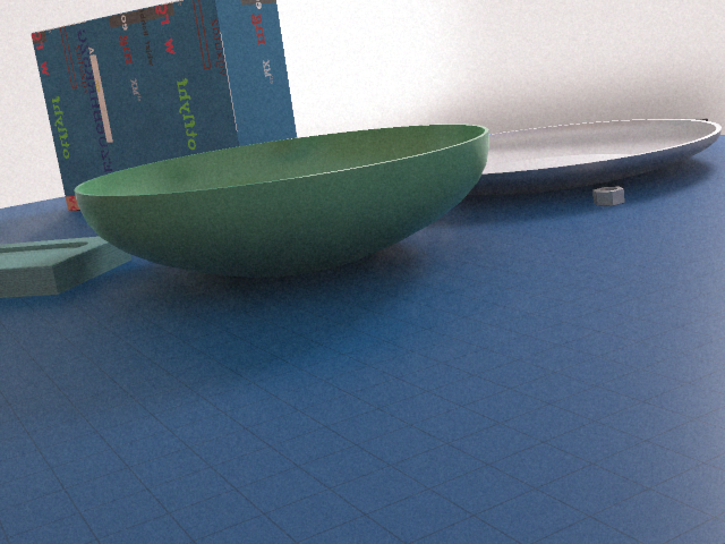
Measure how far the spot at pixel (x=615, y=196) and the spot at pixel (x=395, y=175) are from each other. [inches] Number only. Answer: 7
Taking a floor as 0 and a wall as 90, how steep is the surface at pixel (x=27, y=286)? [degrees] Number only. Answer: 90
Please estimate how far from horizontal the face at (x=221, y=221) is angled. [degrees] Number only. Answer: 72
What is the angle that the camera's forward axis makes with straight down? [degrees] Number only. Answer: 77
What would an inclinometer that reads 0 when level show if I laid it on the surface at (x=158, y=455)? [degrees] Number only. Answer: 0
